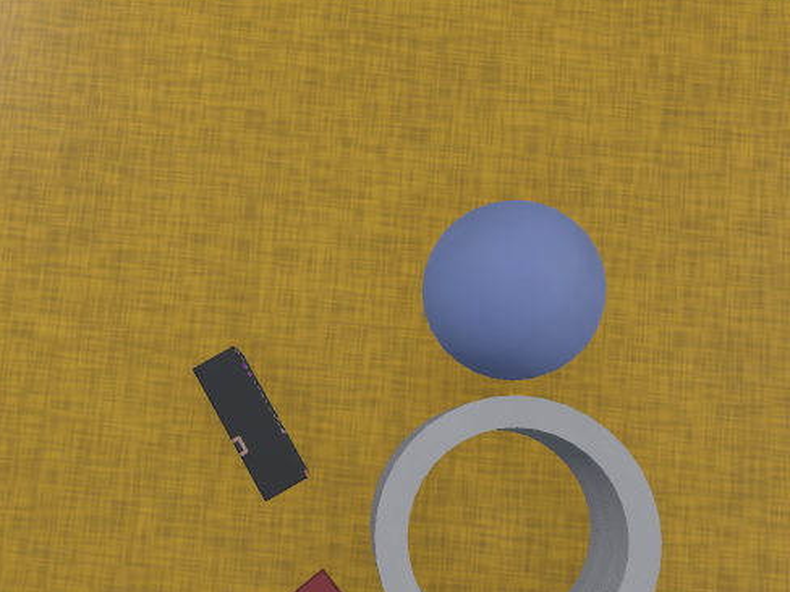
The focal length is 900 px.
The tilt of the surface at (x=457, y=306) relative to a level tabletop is 50 degrees.
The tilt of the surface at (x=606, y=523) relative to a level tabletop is 90 degrees.
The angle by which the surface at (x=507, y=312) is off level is 26 degrees.
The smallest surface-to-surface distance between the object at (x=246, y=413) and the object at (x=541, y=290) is 0.07m.
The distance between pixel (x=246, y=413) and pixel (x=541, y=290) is 0.11m.
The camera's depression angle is 80 degrees.
